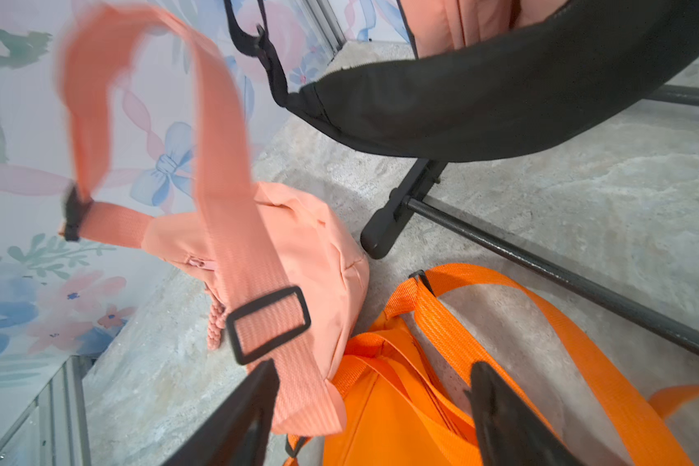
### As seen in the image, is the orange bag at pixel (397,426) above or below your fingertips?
below

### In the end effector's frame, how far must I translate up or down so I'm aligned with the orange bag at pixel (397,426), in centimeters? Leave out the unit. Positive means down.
14.0

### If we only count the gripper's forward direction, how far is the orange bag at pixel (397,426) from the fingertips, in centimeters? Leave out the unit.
6.1

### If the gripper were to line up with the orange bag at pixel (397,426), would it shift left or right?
right

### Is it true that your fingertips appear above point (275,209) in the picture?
no

